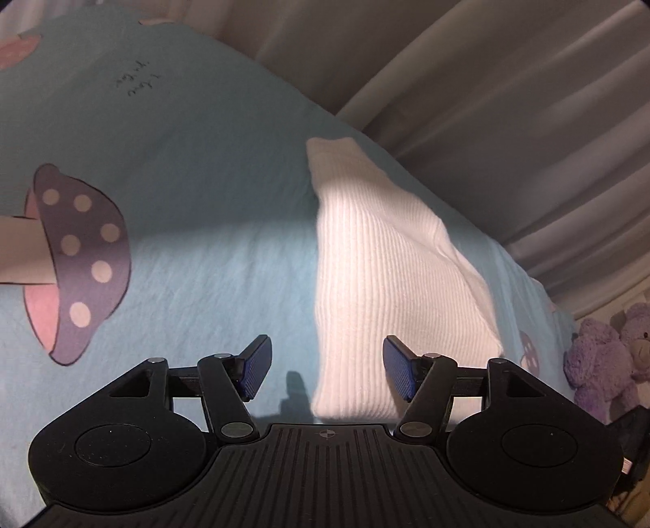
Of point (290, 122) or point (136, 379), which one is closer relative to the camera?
point (136, 379)

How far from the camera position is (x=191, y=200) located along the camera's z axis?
0.215m

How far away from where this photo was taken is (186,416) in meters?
0.144

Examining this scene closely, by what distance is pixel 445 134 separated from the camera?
478 millimetres

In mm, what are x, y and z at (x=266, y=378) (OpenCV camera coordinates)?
(-39, 74, 185)

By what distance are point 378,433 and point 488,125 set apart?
0.550 metres

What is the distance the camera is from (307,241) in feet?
0.861

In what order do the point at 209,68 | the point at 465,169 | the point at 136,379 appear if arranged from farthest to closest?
the point at 465,169
the point at 209,68
the point at 136,379

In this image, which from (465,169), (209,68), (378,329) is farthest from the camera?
(465,169)

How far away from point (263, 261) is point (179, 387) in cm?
14.9

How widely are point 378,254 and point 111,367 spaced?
0.210 metres

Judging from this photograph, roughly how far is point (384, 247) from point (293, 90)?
29.5 cm

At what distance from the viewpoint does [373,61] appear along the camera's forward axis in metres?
0.388

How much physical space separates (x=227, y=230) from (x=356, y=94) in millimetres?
355

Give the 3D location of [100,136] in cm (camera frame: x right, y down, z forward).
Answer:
(-19.5, -11.2, 18.6)

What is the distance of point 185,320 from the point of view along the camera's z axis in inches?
6.82

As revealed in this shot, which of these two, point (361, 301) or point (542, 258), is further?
point (542, 258)

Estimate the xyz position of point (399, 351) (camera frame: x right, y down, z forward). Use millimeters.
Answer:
(31, 36, 121)

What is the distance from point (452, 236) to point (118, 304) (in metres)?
0.431

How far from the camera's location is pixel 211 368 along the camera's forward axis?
8.8 cm

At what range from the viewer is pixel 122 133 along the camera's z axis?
20.0 cm

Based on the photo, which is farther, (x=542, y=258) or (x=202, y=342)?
(x=542, y=258)

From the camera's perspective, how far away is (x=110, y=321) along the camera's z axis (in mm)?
144
